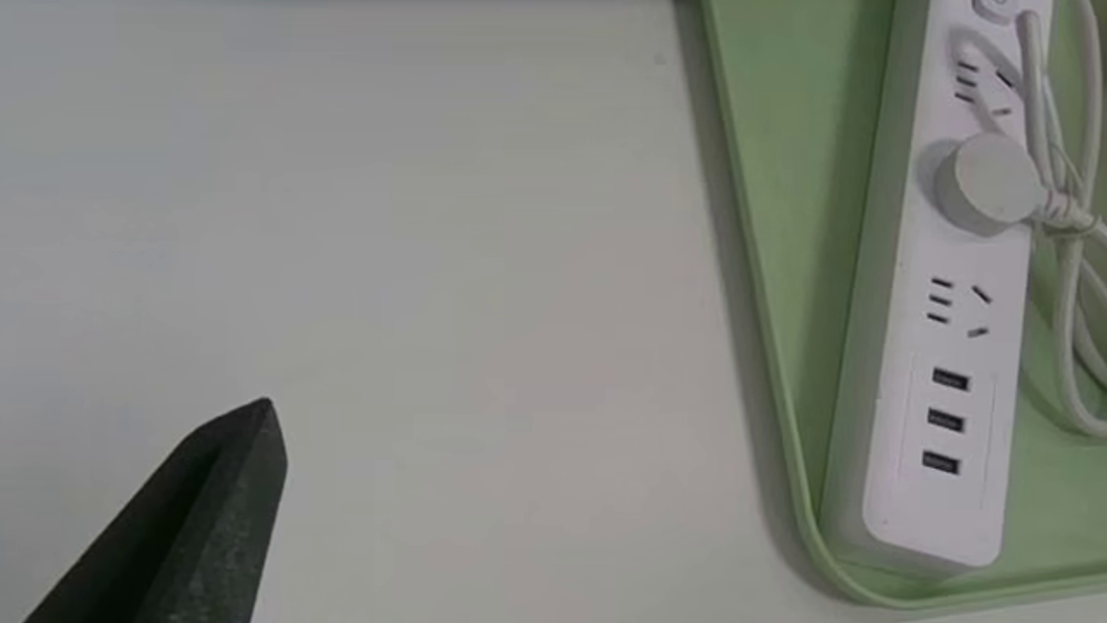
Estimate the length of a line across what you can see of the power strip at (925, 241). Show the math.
Real size ~ 5.6 cm
Opposite edges: (863, 235), (1029, 253)
Size in the image = sqrt((1029 - 863)**2 + (253 - 235)**2) = 167 px
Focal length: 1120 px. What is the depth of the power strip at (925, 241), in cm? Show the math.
Distance = focal length * real size / size in the image = 1120 * 5.6 / 167 = 37.6 cm
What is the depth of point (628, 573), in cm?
34.9
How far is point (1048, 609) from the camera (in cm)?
38.4
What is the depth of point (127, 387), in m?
0.324
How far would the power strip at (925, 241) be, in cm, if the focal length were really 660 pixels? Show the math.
Distance = focal length * real size / size in the image = 660 * 5.6 / 167 = 22.1 cm
